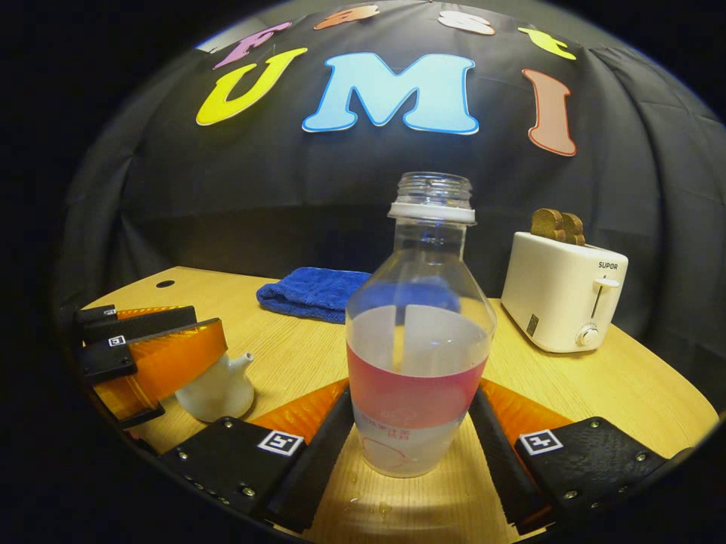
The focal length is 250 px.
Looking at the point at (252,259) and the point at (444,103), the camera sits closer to the point at (444,103).
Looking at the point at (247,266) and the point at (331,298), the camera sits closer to the point at (331,298).
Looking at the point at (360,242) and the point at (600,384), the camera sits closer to the point at (600,384).
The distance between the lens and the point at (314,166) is 0.437 m.
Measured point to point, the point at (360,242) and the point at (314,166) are 0.205 m apart.
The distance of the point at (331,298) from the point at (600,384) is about 0.385 m.
